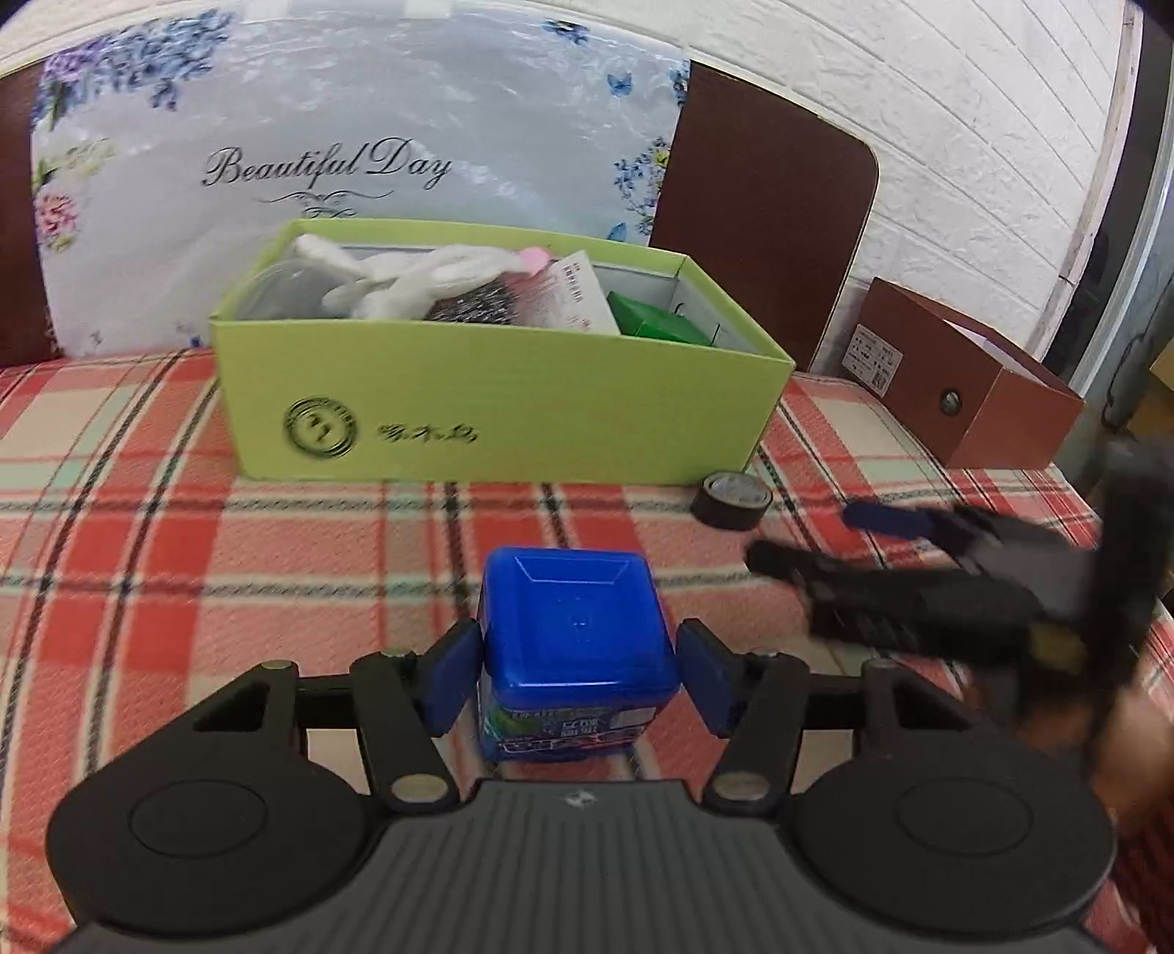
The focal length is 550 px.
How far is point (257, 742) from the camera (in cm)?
6.2
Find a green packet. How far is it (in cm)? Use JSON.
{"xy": [654, 323], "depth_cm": 30.6}
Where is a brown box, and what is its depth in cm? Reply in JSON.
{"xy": [969, 390], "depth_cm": 37.5}
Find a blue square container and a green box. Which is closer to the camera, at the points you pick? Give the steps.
Blue square container: pixel (577, 646), depth ≈ 13.5 cm
Green box: pixel (507, 397), depth ≈ 23.9 cm
Compare the depths: 13.5 < 23.9
Answer: blue square container
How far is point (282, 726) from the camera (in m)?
0.072
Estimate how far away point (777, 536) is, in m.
0.299
